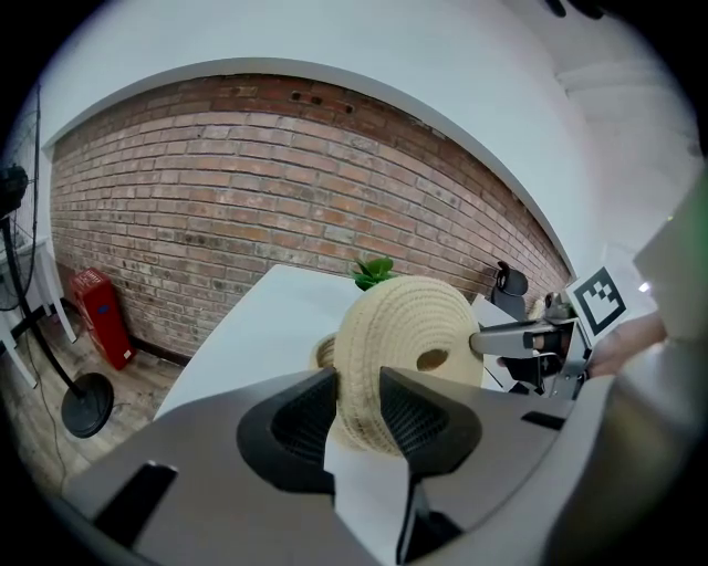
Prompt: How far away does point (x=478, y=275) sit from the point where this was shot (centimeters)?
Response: 84.5

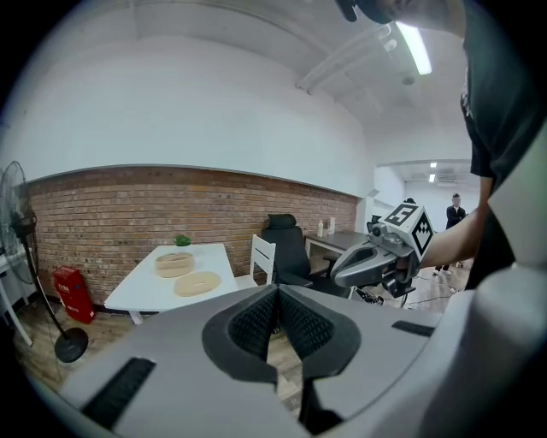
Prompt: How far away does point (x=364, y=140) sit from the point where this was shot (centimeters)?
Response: 231.5

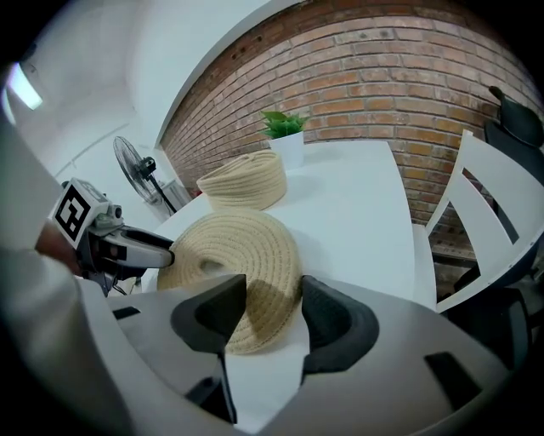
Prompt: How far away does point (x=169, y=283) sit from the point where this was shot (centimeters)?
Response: 13.3

